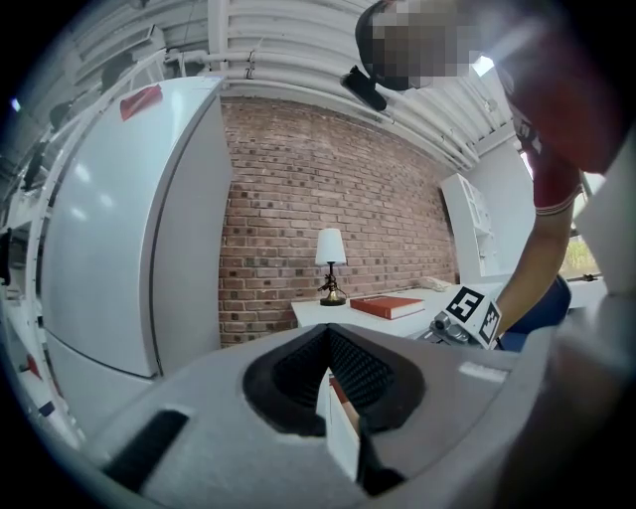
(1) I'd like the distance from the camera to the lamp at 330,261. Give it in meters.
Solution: Its depth is about 0.707m.
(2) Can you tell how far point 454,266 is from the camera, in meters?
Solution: Somewhere near 1.362m.
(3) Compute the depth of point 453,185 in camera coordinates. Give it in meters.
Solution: Close to 1.289m.
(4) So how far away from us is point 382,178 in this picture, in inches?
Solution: About 47.3in from the camera.
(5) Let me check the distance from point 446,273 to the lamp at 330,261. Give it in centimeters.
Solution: Straight line: 139.9cm.
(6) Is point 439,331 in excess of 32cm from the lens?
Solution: No.
